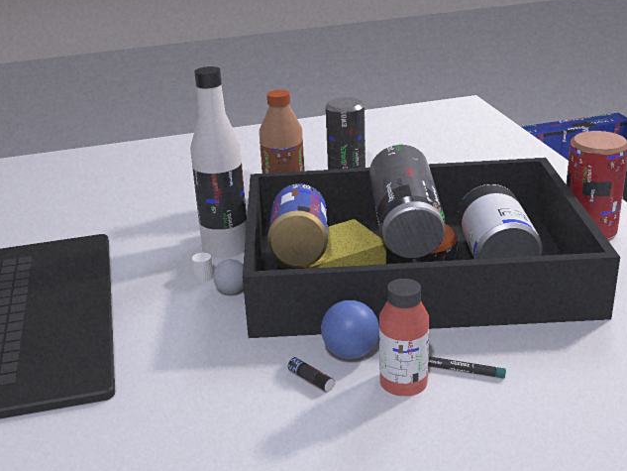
The distance from the camera to the battery at pixel column 311, row 374 comes out to 80 cm.
The estimated distance from the battery at pixel column 311, row 374 to the cap at pixel column 202, row 267 is 24 cm.
Looking at the bottle at pixel column 403, row 339 and point column 225, row 226, what sits nearer the lens is the bottle at pixel column 403, row 339.
Comparing point column 478, row 151 with the jar at pixel column 406, row 201, the nearer to the camera is the jar at pixel column 406, row 201.
In camera coordinates, the cap at pixel column 202, row 267 has a depth of 97 cm.
Going straight from point column 61, row 299 to the jar at pixel column 406, row 201 covers 40 cm.
Depth comparison of point column 486, row 138 and point column 74, row 266: the farther is point column 486, row 138.
